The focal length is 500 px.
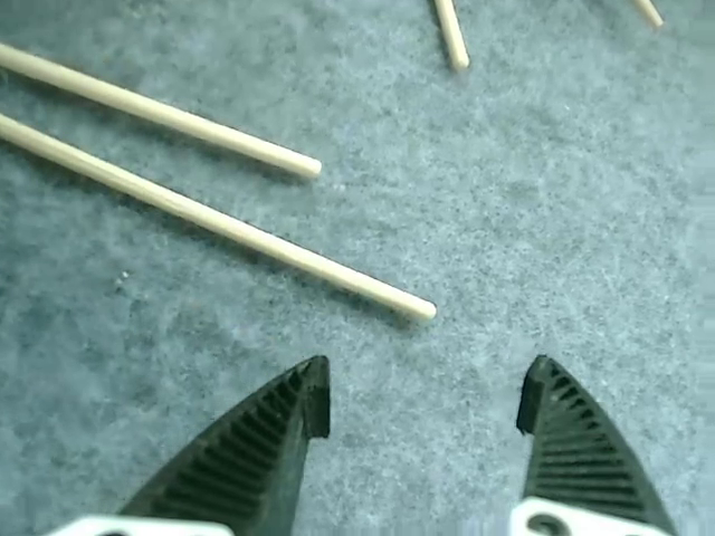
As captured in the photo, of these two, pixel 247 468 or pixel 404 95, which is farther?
pixel 404 95

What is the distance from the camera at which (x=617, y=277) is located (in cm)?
20.7

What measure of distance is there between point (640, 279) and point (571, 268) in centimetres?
3.2

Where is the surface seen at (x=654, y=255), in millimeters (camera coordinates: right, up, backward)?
(119, 6, -213)

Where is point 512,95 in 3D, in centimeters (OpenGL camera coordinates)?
(5.8, 7.1, -20.8)

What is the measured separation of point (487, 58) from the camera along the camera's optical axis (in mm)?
210

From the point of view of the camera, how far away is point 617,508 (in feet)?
0.265

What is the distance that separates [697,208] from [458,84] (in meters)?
0.125

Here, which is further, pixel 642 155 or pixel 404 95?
pixel 642 155

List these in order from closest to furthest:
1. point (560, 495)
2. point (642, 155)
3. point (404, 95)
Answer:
point (560, 495)
point (404, 95)
point (642, 155)

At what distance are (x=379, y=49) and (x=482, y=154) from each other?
57mm

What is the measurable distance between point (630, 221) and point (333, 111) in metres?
0.131

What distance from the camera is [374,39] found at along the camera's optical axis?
19.5cm

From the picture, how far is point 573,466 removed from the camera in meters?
0.090

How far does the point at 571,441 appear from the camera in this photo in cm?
9.7

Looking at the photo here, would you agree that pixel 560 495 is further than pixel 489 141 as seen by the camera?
No

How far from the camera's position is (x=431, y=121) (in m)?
0.194

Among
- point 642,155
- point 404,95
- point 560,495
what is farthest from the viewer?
point 642,155

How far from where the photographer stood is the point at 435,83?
198 millimetres

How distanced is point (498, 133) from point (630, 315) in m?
0.091

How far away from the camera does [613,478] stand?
8.7cm

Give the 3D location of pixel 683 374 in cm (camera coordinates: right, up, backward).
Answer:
(12.8, -4.4, -20.8)
